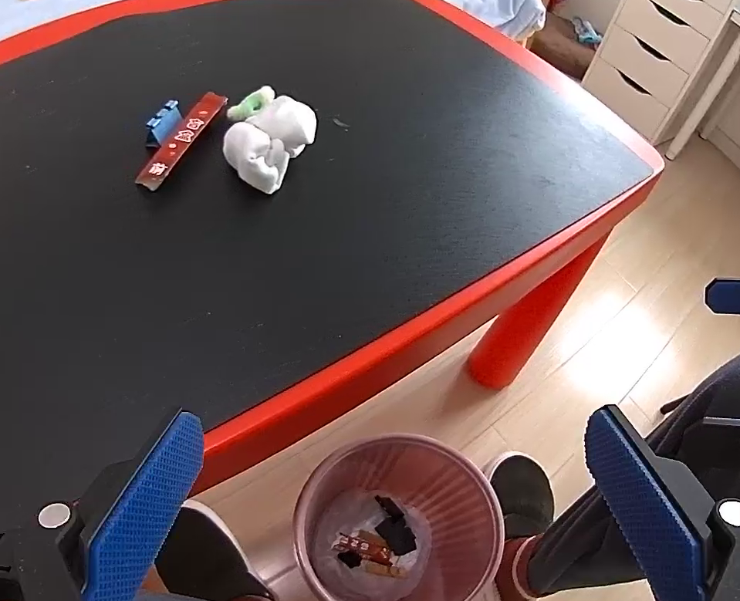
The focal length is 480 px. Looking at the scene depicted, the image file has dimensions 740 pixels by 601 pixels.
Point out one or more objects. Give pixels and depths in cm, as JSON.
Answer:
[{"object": "green scrap", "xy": [251, 102], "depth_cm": 30.3}, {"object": "red wrapper strip", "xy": [181, 140], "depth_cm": 27.3}, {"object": "crumpled white tissue", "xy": [267, 146], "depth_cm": 25.6}, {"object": "black table", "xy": [42, 256], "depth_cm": 22.4}, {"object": "pink bin", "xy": [397, 530], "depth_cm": 58.6}]

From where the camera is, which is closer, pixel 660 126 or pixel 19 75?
pixel 19 75

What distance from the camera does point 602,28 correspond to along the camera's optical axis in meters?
1.770

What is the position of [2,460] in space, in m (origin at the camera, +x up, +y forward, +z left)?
(-0.074, 0.160, 0.169)

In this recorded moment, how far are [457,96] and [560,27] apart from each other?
184.8cm

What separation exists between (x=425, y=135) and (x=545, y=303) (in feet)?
1.097

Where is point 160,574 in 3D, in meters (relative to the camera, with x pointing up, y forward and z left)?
(-0.347, 0.487, 0.268)

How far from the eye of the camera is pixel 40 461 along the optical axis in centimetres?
16.5

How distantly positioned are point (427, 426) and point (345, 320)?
1.699ft

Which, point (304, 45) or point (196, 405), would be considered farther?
point (304, 45)

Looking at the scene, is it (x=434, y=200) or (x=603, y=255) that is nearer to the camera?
(x=434, y=200)

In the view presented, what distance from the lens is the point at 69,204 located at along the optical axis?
248 millimetres

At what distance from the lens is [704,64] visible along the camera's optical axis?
107.8cm

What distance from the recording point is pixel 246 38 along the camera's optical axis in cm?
39.2

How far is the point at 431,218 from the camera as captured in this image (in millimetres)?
287

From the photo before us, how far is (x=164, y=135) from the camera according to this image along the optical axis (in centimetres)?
28.4

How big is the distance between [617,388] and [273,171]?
789 millimetres

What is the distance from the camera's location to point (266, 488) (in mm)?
618
